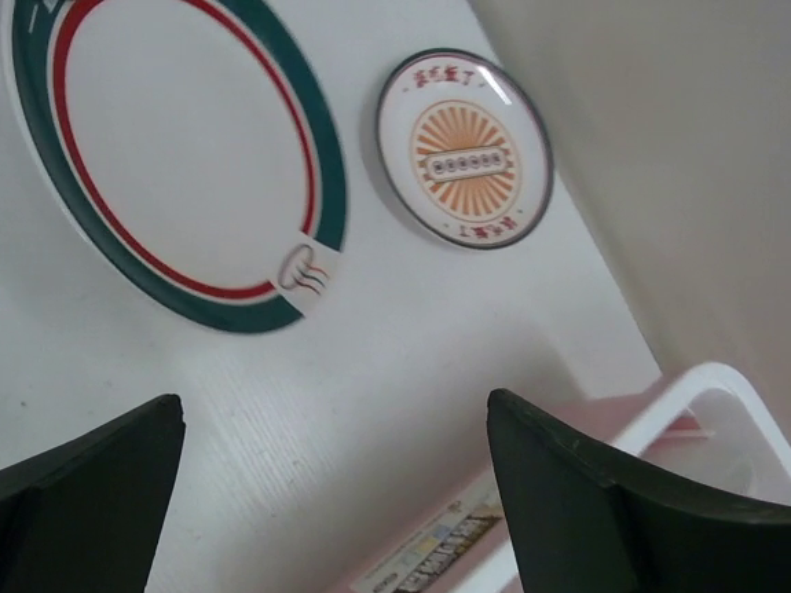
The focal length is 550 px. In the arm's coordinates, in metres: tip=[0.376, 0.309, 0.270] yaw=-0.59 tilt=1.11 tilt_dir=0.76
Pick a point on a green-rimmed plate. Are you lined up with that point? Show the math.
Green-rimmed plate: at (172, 152)
Going straight down, the gripper lands at: (204, 427)
Offset right in the picture ≈ -0.030 m
Offset up in the picture ≈ 0.200 m
Picture right, in the arm's axes = (cos(yaw), sin(yaw)) = (cos(-0.59), sin(-0.59)) = (0.831, -0.556)
Picture up, in the arm's axes = (-sin(yaw), cos(yaw)) = (0.556, 0.831)
Move = offset right × picture right + offset up × picture up = -0.030 × (0.831, -0.556) + 0.200 × (0.556, 0.831) = (0.086, 0.183) m
Target = tip + move = (0.376, 0.309) + (0.086, 0.183) = (0.462, 0.492) m
Length of the move = √(0.086² + 0.183²) = 0.202 m
Lined up (within 0.02 m)? 0.202 ≥ 0.02, so no
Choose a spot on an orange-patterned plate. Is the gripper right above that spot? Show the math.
Orange-patterned plate: at (462, 149)
Going straight down, the gripper lands at: (204, 427)
Offset right in the picture ≈ 0.205 m
Offset up in the picture ≈ 0.236 m
Picture right, in the arm's axes = (cos(yaw), sin(yaw)) = (cos(-0.59), sin(-0.59)) = (0.831, -0.556)
Picture up, in the arm's axes = (-sin(yaw), cos(yaw)) = (0.556, 0.831)
Move = offset right × picture right + offset up × picture up = 0.205 × (0.831, -0.556) + 0.236 × (0.556, 0.831) = (0.302, 0.082) m
Target = tip + move = (0.376, 0.309) + (0.302, 0.082) = (0.678, 0.391) m
Length of the move = √(0.302² + 0.082²) = 0.313 m
Lined up (within 0.02 m)? 0.313 ≥ 0.02, so no
